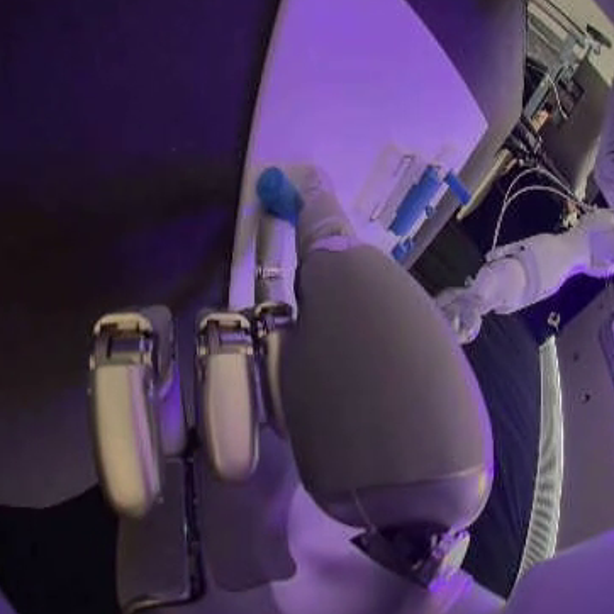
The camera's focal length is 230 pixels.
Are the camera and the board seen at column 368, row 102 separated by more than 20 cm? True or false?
false

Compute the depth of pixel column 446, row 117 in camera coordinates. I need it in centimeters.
16.0 cm

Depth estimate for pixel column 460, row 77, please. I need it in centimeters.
12.8 cm

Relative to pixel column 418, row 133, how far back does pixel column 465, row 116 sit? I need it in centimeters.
2.9 cm

